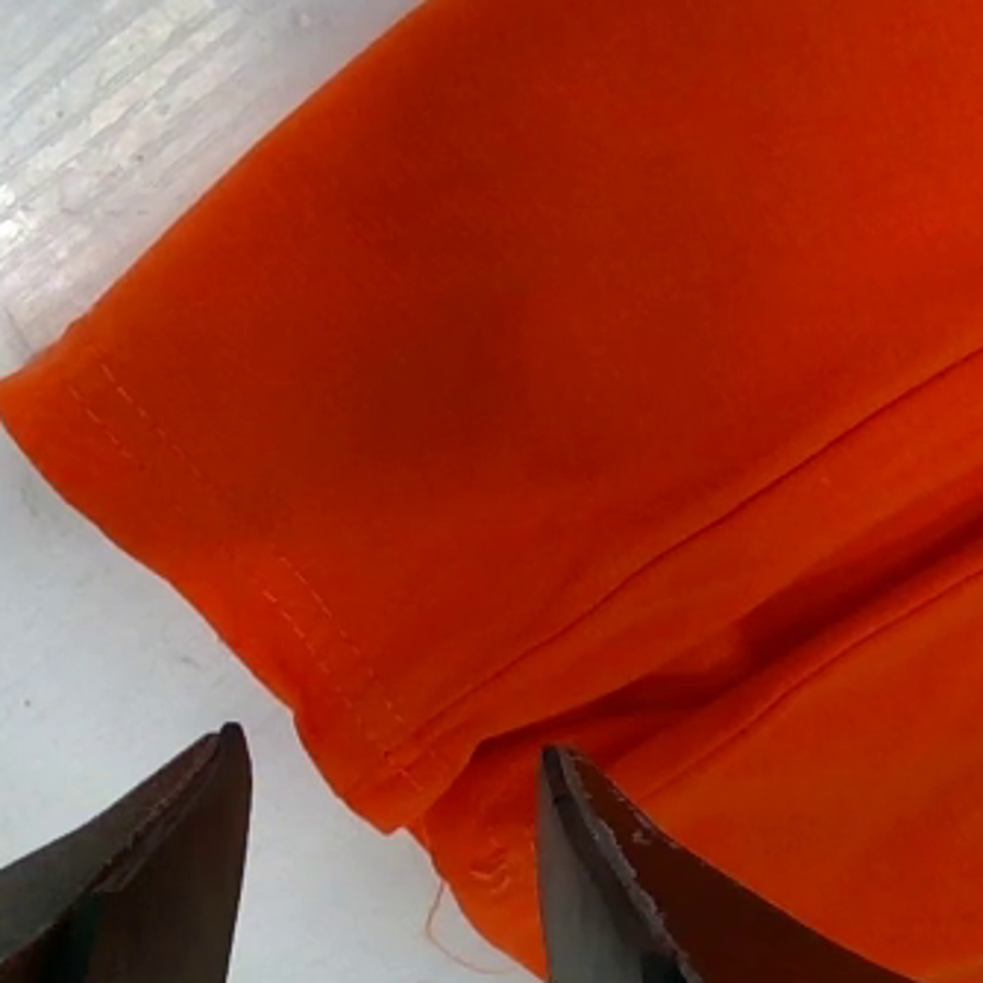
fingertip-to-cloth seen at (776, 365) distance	8.7 cm
